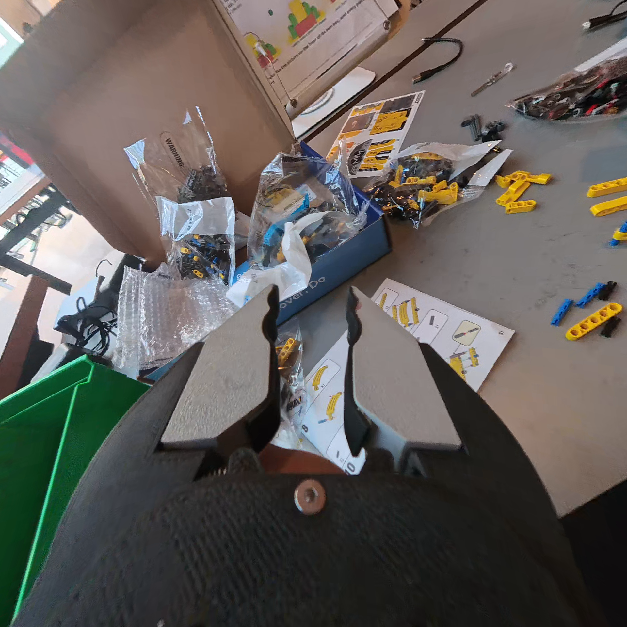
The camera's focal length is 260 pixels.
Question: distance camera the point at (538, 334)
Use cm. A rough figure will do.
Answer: roughly 21 centimeters

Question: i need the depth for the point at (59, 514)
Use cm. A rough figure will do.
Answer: roughly 21 centimeters

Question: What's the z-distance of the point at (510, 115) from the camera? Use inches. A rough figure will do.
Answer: roughly 13 inches

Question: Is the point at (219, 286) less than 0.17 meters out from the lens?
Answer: no

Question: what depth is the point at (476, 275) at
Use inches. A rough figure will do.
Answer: roughly 10 inches

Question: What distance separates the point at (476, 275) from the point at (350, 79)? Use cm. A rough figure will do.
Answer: roughly 53 centimeters

